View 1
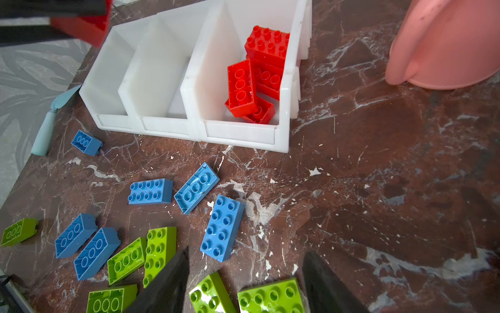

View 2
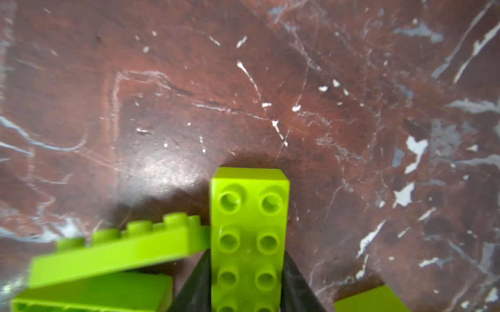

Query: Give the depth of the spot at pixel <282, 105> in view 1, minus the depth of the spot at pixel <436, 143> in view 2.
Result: 84 mm
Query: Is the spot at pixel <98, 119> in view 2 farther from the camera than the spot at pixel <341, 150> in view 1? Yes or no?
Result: no
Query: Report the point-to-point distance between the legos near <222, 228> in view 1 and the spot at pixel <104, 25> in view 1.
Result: 205 mm
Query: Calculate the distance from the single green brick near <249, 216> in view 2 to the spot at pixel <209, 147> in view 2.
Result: 37 mm
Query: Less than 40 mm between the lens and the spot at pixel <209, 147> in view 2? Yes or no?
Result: no
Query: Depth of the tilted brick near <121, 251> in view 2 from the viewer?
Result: 75 mm
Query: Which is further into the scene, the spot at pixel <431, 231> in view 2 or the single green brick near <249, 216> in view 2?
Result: the spot at pixel <431, 231> in view 2
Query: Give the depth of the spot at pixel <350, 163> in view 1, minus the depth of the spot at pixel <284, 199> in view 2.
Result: 123 mm
